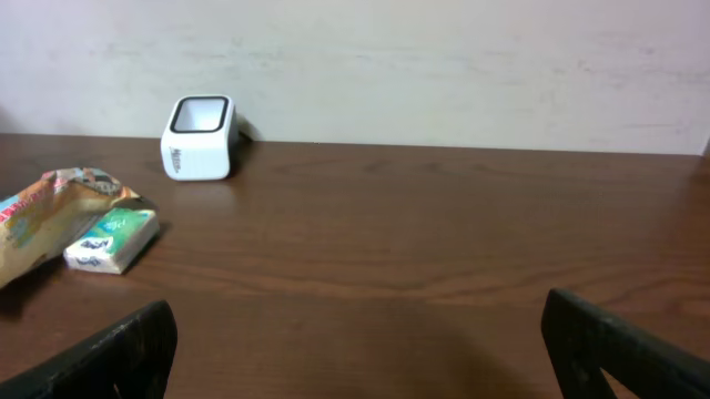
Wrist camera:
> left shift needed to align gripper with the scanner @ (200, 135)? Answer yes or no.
Yes.
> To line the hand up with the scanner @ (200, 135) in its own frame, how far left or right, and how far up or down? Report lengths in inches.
left: 7.9; down: 1.9
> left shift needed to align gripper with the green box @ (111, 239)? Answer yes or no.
Yes.
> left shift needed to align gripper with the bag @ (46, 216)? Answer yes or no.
Yes.
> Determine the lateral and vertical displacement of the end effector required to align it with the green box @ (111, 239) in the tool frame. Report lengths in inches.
left: 9.0; down: 4.2
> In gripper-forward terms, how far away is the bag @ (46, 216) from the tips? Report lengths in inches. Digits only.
8.7
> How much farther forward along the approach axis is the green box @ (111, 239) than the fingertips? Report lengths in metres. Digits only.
0.218
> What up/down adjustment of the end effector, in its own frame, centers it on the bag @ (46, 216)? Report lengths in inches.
down: 3.2
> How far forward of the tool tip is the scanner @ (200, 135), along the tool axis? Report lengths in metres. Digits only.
0.387
